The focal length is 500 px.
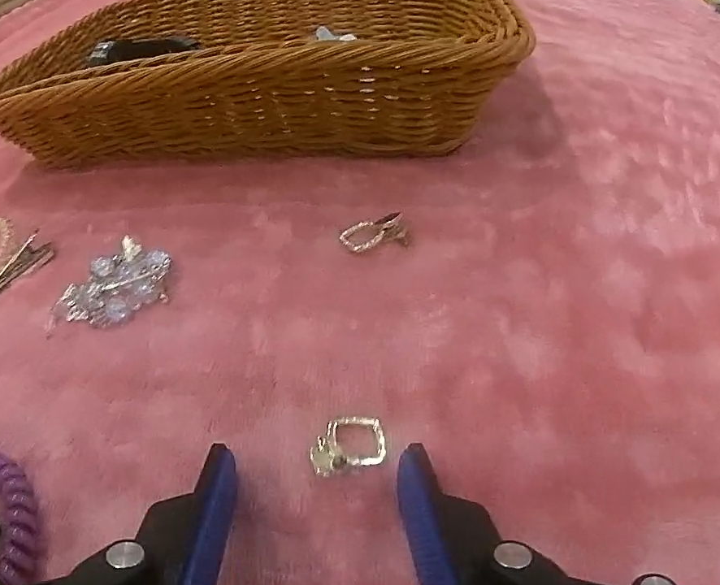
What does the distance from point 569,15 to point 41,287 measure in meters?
0.467

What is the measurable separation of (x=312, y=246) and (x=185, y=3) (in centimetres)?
25.8

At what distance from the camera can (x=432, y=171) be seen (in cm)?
20.6

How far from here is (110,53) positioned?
216 millimetres

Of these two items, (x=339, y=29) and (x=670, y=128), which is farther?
(x=339, y=29)

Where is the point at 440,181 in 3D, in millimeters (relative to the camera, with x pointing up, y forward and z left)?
(45, 200, -33)

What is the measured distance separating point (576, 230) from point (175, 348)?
0.488ft

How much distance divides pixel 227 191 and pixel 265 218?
1.17 inches

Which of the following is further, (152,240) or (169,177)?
(169,177)

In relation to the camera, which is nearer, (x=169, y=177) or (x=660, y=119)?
(x=169, y=177)

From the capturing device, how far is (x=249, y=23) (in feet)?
1.013

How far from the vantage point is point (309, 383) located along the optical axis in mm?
137

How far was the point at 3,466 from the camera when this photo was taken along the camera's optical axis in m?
0.115

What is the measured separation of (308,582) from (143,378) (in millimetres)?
79

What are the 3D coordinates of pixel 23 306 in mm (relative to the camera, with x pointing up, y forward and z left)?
(-3, 167, 133)

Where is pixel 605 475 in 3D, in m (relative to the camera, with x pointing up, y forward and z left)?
(-0.045, 0.112, -0.064)

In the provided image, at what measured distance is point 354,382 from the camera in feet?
0.450

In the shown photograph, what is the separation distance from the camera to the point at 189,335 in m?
0.151

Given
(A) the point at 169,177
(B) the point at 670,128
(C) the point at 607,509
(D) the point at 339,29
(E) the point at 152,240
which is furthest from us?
(D) the point at 339,29

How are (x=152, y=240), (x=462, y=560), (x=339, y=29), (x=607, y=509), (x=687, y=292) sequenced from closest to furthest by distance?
(x=462, y=560)
(x=607, y=509)
(x=687, y=292)
(x=152, y=240)
(x=339, y=29)

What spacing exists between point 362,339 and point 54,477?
3.95 inches

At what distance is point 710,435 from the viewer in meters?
0.116

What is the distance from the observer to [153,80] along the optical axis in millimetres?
171
